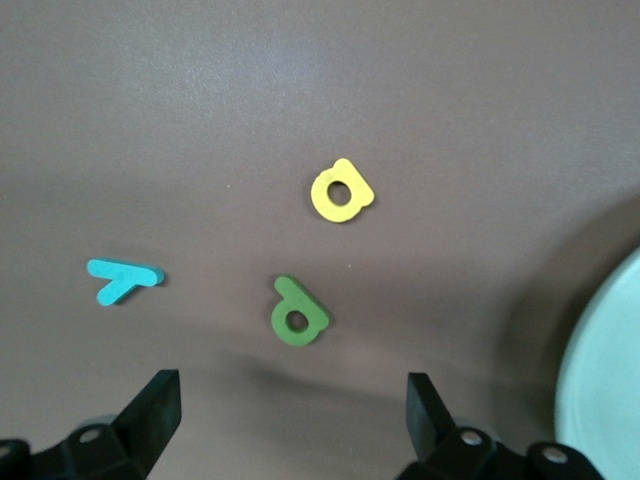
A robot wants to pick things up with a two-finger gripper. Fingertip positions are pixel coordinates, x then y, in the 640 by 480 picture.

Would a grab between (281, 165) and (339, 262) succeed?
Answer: No

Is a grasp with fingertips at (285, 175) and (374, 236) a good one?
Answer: Yes

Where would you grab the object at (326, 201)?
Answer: [[301, 225], [379, 159]]

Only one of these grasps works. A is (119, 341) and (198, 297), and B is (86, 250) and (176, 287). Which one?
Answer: B

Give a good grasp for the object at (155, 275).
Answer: [[119, 229], [141, 324]]

